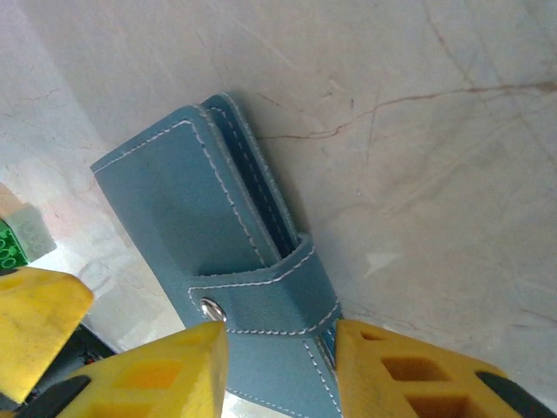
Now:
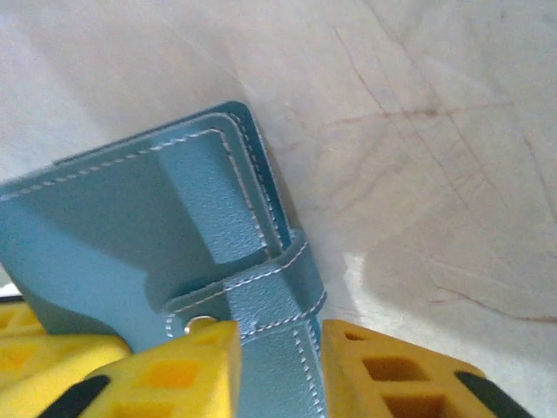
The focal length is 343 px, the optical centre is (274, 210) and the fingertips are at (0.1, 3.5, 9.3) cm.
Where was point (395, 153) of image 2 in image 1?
[483, 142]
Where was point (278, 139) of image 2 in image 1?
[318, 121]
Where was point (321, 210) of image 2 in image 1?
[370, 208]
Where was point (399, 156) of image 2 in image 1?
[489, 146]
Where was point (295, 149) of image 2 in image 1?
[340, 133]
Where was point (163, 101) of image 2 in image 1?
[175, 73]
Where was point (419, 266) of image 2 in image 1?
[500, 283]
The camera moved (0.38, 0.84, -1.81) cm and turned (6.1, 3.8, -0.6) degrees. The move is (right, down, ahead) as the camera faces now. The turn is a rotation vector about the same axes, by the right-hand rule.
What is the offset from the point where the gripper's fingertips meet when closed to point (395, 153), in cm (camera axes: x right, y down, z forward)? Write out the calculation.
Match in image 1: (483, 142)
Lens distortion: small
Without the rotation = (483, 142) rotated by (-6.1, -3.8, 0.6) degrees = (451, 183)
Disparity in x = 451 − 395 = 56 px
Pixels from centre = 451 − 274 = 177 px
Depth = (focal length × move right − pixels from centre × move ahead) / disparity = (343 × 0.38 − 177 × (-1.81)) / 56 = (130.34 − (-320.37)) / 56 = 450.71 / 56 = 8.0 cm
Right of the camera = (x − centre x) × depth / focal length = (395 − 274) × 8.0 / 343 = 2.8 cm
Down from the camera = (y − centre y) × depth / focal length = (153 − 210) × 8.0 / 343 = -1.3 cm
Offset = (right, down, depth) − fingertips = (2.8, -1.3, 8.0) − (0.1, 3.5, 9.3) = (2.7, -4.8, -1.3) cm
Would closing now pinch that exact spot? no
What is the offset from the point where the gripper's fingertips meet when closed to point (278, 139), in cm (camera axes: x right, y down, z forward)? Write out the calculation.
Match in image 1: (318, 121)
Lens distortion: small
Without the rotation = (318, 121) rotated by (-6.1, -3.8, 0.6) degrees = (295, 160)
Disparity in y = 160 − 139 = 21 px
Pixels from centre = 160 − 210 = -50 px
Depth = (focal length × move down − pixels from centre × move ahead) / disparity = (343 × 0.84 − (-50) × (-1.81)) / 21 = (288.12 − 90.5) / 21 = 197.62 / 21 = 9.4 cm
Right of the camera = (x − centre x) × depth / focal length = (278 − 274) × 9.4 / 343 = 0.1 cm
Down from the camera = (y − centre y) × depth / focal length = (139 − 210) × 9.4 / 343 = -1.9 cm
Offset = (right, down, depth) − fingertips = (0.1, -1.9, 9.4) − (0.1, 3.5, 9.3) = (0.0, -5.4, 0.1) cm
Would closing now pinch that exact spot? no
